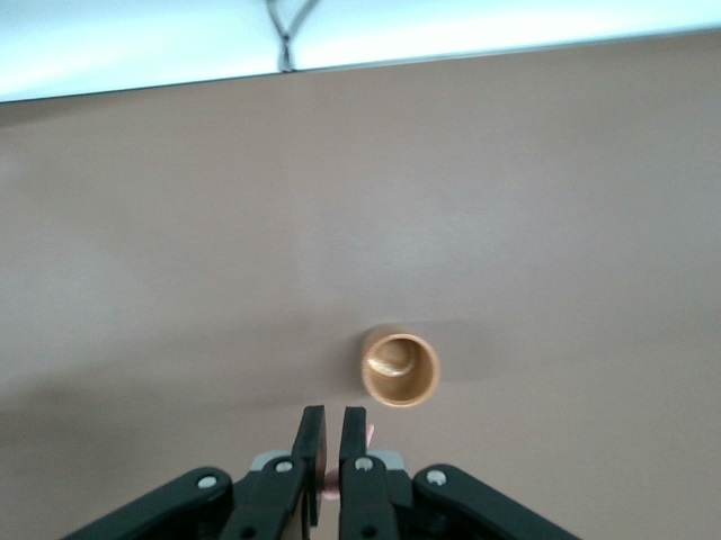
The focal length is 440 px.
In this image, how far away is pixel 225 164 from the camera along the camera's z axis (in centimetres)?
59.4

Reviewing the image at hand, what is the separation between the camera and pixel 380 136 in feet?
1.961

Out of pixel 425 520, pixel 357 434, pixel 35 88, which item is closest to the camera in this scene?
pixel 425 520

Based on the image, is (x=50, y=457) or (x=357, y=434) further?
(x=50, y=457)

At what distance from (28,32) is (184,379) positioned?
1.685ft

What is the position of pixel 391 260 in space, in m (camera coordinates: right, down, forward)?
(0.038, -0.016, 0.598)

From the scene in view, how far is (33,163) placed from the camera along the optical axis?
58.8 centimetres

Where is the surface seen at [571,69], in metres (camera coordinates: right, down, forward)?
(0.290, -0.283, 0.602)

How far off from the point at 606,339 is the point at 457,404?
22.6 centimetres

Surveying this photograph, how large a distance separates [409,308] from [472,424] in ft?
0.600

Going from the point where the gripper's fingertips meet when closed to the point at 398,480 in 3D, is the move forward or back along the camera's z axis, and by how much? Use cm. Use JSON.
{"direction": "back", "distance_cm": 4.7}

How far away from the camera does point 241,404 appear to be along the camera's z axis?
1.950ft

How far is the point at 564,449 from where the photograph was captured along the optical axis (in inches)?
23.67

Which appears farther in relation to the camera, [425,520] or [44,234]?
[44,234]

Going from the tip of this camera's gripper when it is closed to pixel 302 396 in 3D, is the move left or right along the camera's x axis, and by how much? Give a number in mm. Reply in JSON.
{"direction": "left", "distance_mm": 72}

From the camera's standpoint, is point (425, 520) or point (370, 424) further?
point (370, 424)

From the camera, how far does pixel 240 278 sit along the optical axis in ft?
1.951

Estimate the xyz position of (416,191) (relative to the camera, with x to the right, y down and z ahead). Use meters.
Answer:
(0.072, -0.110, 0.598)

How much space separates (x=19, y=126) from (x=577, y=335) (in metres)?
0.817

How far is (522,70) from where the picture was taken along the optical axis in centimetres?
60.1

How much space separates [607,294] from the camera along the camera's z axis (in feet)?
1.976

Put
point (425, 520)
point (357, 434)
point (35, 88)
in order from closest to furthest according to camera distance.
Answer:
1. point (425, 520)
2. point (357, 434)
3. point (35, 88)

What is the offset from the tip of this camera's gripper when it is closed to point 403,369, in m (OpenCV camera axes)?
(0.065, 0.071, 0.418)

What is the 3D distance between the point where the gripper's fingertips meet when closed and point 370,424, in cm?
45.9

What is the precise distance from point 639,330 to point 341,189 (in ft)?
1.501

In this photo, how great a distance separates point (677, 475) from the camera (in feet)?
1.978

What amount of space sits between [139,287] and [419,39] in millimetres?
513
